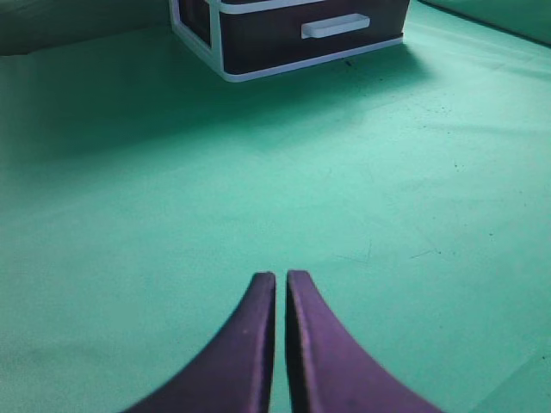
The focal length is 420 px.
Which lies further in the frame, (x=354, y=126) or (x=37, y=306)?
(x=354, y=126)

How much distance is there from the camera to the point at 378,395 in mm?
65

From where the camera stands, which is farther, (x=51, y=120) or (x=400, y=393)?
(x=51, y=120)

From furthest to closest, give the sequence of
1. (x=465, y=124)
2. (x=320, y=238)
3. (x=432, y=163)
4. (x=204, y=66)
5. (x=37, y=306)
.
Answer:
(x=204, y=66), (x=465, y=124), (x=432, y=163), (x=320, y=238), (x=37, y=306)

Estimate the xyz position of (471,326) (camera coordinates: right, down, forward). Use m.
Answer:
(0.145, 0.099, 0.316)

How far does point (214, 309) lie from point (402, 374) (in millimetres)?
139

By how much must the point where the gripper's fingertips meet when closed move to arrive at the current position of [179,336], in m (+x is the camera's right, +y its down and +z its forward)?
(-0.070, 0.071, 0.180)

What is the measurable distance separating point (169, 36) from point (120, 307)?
0.522 meters

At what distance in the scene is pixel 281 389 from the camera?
0.276 meters

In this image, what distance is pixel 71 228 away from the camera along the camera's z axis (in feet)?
1.225

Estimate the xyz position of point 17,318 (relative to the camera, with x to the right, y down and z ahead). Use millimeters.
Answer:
(-185, 91, 306)

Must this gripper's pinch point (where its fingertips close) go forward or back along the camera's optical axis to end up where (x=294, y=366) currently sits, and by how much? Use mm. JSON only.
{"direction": "back", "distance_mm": 31}

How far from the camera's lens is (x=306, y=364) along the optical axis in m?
0.075

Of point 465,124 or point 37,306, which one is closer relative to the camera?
point 37,306

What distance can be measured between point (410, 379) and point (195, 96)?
0.421 m

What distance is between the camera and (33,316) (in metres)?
0.308

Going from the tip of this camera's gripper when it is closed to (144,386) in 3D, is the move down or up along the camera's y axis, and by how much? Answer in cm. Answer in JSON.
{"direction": "down", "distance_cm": 9.3}

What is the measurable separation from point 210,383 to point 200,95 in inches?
20.74

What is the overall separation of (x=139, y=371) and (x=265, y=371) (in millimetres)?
241

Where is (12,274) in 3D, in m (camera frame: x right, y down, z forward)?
(-0.206, 0.064, 0.334)

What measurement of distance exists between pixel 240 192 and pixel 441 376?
0.764 ft

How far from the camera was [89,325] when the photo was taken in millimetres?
305

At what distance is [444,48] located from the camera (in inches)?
27.89

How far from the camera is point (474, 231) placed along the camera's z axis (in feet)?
1.276

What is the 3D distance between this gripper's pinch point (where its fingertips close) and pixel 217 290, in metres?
0.221

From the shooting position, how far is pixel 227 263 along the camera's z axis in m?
0.351

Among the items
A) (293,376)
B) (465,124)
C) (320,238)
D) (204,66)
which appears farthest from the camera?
(204,66)
